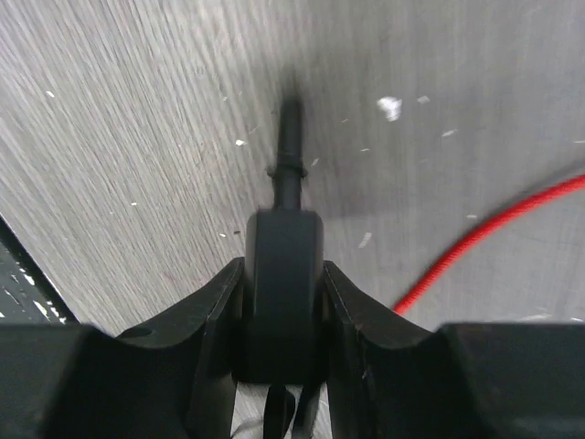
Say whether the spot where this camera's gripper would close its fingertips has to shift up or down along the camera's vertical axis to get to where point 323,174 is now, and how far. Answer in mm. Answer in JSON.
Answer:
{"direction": "up", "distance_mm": 39}

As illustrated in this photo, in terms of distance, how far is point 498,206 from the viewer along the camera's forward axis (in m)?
0.16

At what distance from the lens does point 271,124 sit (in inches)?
5.78

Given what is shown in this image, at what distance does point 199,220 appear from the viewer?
174mm

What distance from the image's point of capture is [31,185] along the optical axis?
6.53 inches

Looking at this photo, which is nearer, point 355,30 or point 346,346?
point 346,346

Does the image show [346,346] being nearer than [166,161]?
Yes

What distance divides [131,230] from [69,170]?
3.9 cm

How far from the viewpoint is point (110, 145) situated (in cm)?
15.4

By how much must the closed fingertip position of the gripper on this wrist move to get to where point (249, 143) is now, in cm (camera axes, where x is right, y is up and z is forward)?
(-1.4, 5.2, 0.2)

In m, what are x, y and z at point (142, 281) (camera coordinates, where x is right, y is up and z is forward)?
(-0.080, -0.032, 0.197)

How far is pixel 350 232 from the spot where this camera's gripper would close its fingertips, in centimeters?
4.3

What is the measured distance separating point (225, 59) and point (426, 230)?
0.384 ft

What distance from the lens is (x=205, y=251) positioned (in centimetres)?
18.4

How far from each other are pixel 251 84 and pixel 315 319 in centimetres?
9.3

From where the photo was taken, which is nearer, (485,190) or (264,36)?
(264,36)

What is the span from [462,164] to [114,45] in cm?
14.7

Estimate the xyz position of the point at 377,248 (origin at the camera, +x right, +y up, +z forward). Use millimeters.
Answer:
(45, -12, 179)

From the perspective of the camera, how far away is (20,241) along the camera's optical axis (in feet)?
0.61

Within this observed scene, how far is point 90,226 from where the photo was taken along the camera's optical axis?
0.583 ft

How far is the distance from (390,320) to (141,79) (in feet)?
0.41

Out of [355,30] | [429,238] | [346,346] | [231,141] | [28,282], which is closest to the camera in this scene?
[346,346]

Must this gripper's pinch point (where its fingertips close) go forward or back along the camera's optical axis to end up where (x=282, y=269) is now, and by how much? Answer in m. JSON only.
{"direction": "back", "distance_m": 0.052}

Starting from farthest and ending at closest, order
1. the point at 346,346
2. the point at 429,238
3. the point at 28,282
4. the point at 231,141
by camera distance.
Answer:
the point at 28,282
the point at 429,238
the point at 231,141
the point at 346,346

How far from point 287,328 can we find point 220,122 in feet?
0.30

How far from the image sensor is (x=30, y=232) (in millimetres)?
181

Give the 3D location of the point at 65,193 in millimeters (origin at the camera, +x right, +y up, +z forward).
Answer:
(-105, 14, 168)
